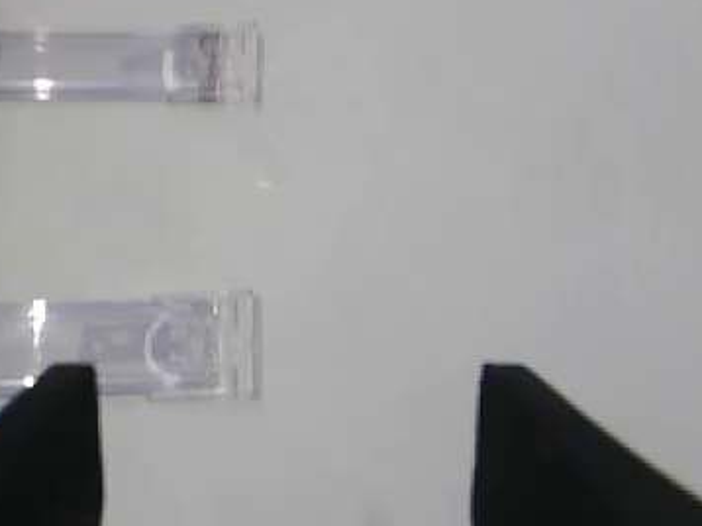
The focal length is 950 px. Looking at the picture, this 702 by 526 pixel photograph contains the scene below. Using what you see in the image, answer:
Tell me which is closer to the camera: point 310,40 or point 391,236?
point 391,236

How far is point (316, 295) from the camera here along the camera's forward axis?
1.134ft

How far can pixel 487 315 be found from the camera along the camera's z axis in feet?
1.137

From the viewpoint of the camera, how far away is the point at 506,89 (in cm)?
39.4

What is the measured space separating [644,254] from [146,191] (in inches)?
7.39

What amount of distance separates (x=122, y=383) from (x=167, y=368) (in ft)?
0.053

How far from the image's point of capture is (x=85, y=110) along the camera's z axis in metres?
0.377

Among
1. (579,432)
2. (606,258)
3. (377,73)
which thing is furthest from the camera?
(377,73)

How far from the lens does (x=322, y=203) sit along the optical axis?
364 millimetres

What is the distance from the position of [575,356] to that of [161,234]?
0.155 meters

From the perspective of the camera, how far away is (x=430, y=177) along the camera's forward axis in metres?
0.372

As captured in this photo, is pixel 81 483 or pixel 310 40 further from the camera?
pixel 310 40

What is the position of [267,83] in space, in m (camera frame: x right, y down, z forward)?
(-0.034, -0.074, 0.389)

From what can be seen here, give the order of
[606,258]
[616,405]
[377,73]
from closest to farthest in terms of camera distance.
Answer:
[616,405], [606,258], [377,73]

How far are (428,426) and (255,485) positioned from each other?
0.061 meters

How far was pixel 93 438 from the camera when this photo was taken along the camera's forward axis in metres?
0.116

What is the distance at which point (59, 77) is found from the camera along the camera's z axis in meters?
0.384

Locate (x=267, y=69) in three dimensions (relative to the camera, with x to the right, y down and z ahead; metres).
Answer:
(-0.034, -0.080, 0.392)

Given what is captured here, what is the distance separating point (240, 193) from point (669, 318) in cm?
16.2

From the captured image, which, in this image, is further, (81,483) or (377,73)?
(377,73)

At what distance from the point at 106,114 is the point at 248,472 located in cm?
15.6

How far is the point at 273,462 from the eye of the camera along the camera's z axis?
1.039ft

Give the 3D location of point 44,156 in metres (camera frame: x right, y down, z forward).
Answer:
(-0.120, -0.042, 0.366)
